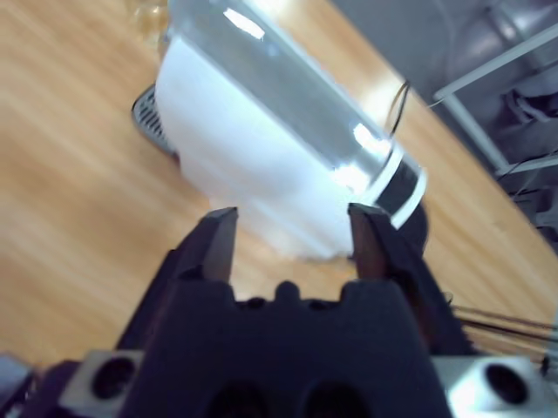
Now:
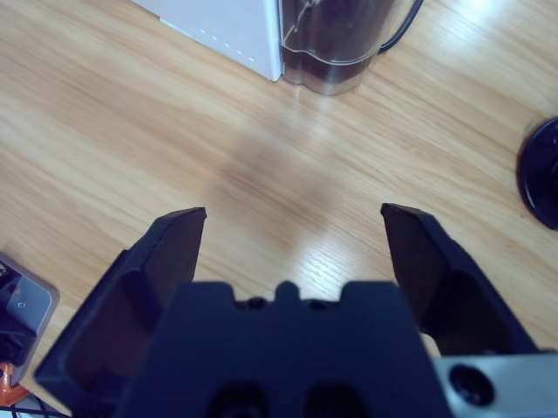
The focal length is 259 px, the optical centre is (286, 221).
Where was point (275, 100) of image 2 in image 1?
[275, 262]
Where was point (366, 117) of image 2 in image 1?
[324, 277]
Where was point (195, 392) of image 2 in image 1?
on the gripper
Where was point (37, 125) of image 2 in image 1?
[89, 261]
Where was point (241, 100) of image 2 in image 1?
[254, 260]
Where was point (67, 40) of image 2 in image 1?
[128, 196]
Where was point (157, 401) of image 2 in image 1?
on the gripper
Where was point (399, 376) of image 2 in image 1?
on the gripper
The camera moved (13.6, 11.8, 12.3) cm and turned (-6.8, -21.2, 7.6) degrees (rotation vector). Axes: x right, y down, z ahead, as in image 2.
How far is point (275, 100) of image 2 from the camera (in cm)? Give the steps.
In image 1: (275, 262)
Lens distortion: small
Without the rotation = (275, 262) rotated by (6.8, 21.2, -7.6) degrees = (377, 227)
Parallax in y = 227 - 100 = 127 px
Pixels from centre = 227 - 221 = 6 px
Depth = (focal length * move down - pixels from centre * move ahead) / parallax = (259 * 11.8 - 6 * 12.3) / 127 = (3056.2 - 73.8) / 127 = 2982.4 / 127 = 23.5 cm
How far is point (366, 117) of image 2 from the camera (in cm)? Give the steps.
In image 1: (324, 277)
Lens distortion: small
Without the rotation = (324, 277) rotated by (6.8, 21.2, -7.6) degrees = (437, 238)
Parallax in y = 238 - 117 = 121 px
Pixels from centre = 238 - 221 = 17 px
Depth = (focal length * move down - pixels from centre * move ahead) / parallax = (259 * 11.8 - 17 * 12.3) / 121 = (3056.2 - 209.1) / 121 = 2847.1 / 121 = 23.5 cm
